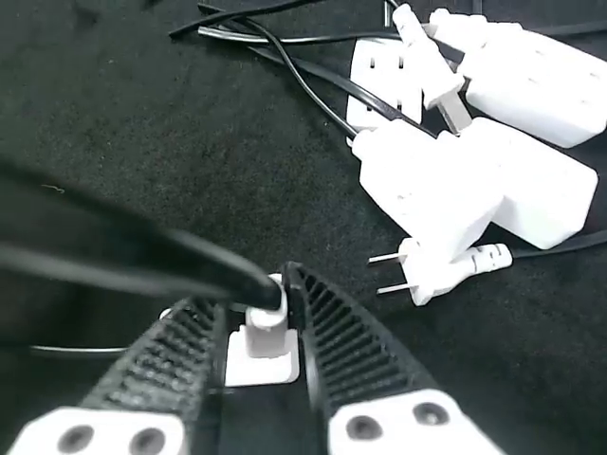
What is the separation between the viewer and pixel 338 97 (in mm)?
200

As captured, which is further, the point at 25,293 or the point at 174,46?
the point at 174,46

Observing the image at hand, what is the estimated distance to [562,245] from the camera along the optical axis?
0.16 metres

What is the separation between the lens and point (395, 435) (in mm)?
74

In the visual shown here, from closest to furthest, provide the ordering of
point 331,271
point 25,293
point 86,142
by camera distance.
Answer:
1. point 331,271
2. point 25,293
3. point 86,142

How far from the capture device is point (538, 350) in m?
0.15

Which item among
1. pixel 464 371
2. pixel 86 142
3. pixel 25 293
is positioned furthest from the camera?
pixel 86 142

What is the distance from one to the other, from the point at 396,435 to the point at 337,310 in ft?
0.13

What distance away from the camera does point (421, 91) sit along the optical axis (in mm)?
177

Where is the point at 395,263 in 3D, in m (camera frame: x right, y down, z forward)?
(0.038, 0.017, 0.168)

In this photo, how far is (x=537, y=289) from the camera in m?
0.16

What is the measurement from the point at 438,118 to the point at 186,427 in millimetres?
159

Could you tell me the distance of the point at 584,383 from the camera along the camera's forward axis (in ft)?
0.47

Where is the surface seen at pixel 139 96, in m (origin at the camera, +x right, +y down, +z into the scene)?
(-0.082, -0.064, 0.223)

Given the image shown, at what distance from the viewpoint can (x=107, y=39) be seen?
0.796 ft

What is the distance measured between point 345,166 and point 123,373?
127 mm

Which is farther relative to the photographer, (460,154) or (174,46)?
(174,46)

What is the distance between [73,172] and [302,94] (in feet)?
0.39

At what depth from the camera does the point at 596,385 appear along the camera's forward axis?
142 millimetres

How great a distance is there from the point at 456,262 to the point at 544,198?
37 millimetres

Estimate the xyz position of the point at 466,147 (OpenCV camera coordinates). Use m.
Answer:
(0.063, -0.027, 0.161)

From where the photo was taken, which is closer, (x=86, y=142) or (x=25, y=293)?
(x=25, y=293)

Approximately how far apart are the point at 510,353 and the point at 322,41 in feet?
0.53
